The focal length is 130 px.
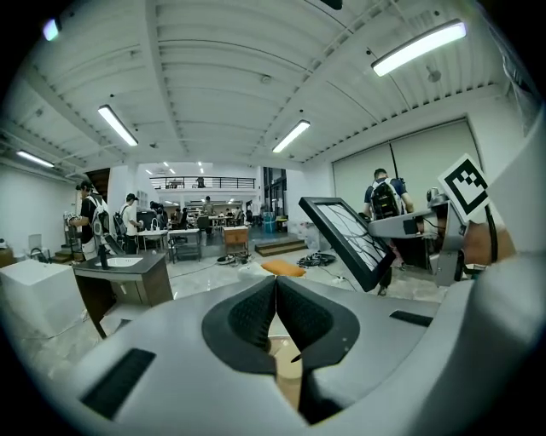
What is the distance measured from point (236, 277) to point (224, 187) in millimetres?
4554

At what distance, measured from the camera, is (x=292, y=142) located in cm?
306.7

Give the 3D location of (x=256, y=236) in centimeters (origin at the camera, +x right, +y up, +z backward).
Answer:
(-69.7, -83.1, -501.8)

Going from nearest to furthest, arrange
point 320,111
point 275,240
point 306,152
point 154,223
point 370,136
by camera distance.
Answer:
point 320,111, point 370,136, point 154,223, point 306,152, point 275,240

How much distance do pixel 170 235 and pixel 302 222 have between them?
13.019ft

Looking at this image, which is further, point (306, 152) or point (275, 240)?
point (275, 240)

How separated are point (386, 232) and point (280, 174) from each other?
5978mm

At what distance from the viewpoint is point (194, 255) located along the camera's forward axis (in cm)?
297.0

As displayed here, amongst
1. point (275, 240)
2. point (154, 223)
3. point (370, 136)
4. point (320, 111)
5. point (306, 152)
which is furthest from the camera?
point (275, 240)

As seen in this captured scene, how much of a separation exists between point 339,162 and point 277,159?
6.326ft

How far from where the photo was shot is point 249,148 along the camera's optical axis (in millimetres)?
3264

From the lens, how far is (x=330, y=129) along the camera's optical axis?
2469mm

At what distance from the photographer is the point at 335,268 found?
2307mm

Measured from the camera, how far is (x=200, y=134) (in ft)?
7.674

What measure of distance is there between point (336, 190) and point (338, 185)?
0.539ft

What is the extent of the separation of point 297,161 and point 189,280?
4.581m

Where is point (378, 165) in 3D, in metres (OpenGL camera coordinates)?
(2.449, 1.172, -2.437)

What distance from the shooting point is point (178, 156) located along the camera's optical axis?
2.836 metres

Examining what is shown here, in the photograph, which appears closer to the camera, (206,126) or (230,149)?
(206,126)

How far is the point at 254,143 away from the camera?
3015 mm

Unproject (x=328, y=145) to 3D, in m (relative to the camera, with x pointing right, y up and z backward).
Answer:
(1.499, 1.957, -3.179)

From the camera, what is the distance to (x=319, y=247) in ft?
11.200

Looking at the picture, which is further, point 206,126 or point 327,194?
point 327,194
